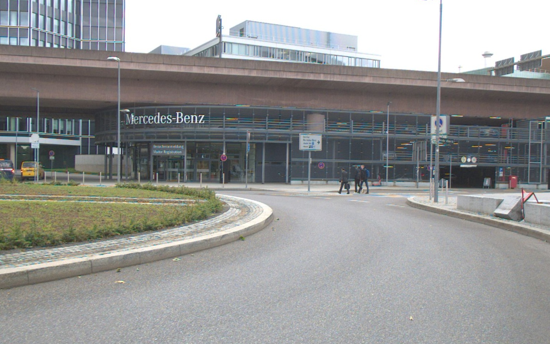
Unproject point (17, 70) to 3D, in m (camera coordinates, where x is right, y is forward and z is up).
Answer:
(-24.66, 57.26, 9.29)

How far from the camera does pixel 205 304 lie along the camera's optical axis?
6.58 metres

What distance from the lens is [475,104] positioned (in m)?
71.6

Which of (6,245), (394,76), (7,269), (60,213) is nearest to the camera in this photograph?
(7,269)

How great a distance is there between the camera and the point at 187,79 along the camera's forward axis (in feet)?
203

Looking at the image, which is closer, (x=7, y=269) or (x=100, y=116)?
(x=7, y=269)

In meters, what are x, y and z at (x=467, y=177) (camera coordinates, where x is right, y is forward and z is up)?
(23.36, 73.93, -0.63)

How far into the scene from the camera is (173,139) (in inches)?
2324

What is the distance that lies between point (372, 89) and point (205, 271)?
6058cm

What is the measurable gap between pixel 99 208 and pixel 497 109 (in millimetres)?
65669

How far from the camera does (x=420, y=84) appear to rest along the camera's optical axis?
6510 cm

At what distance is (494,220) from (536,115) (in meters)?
62.1

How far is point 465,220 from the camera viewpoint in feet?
63.7

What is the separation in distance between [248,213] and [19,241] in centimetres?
906

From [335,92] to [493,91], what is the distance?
18189 mm

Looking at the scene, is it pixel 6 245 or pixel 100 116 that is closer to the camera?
pixel 6 245

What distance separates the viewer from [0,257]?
8.28m

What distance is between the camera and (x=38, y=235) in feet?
29.8

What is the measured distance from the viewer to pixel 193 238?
10.7 meters

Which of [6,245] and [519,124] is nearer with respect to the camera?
[6,245]

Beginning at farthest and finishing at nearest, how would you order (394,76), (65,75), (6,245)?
1. (394,76)
2. (65,75)
3. (6,245)

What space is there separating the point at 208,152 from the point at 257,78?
18.9m

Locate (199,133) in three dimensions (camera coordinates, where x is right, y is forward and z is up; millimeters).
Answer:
(-7399, 58832, 3602)
